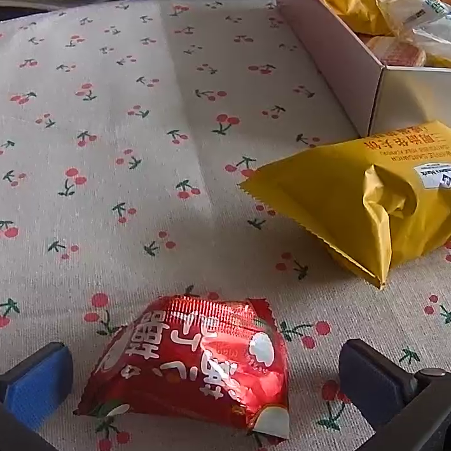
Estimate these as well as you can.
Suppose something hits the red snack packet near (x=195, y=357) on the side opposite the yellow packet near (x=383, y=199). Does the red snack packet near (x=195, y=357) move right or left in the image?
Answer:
right
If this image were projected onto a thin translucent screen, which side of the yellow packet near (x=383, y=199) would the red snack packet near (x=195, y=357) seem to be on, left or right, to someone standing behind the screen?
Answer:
right
